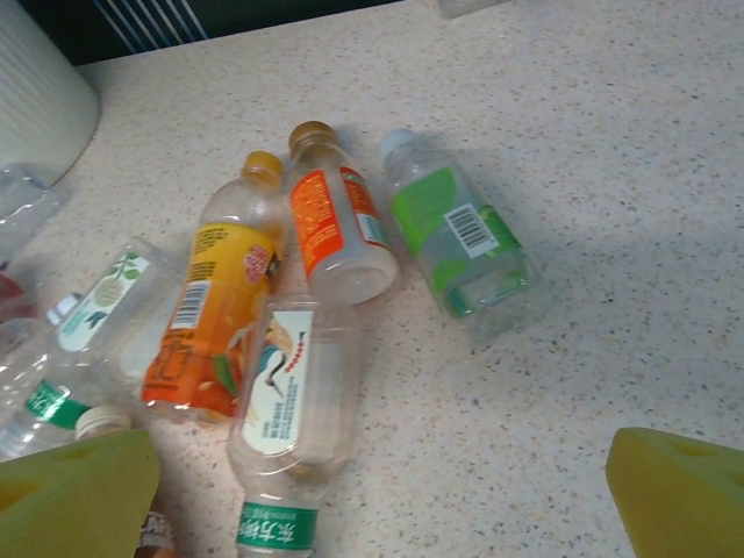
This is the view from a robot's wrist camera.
remaining stroke from fingertips to the orange label at (194, 371) (mm) ... 140
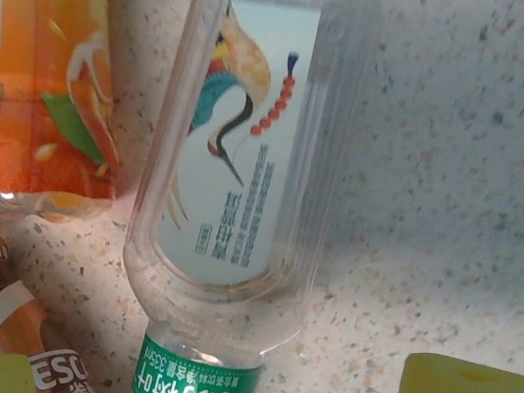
remaining stroke from fingertips to the orange juice bottle at (23, 141) (mm) ... 63
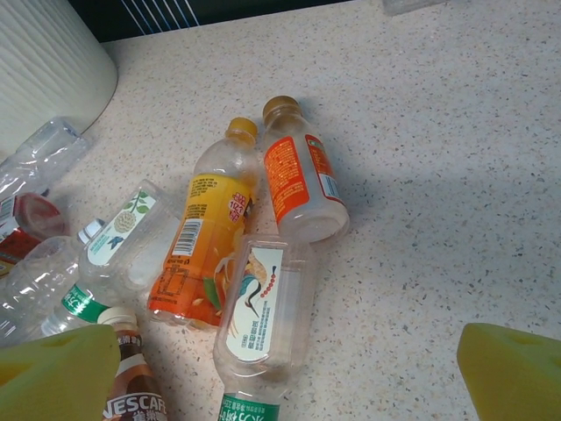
remaining stroke from fingertips to the yellow-labelled orange bottle at (188, 296) (mm) ... 131
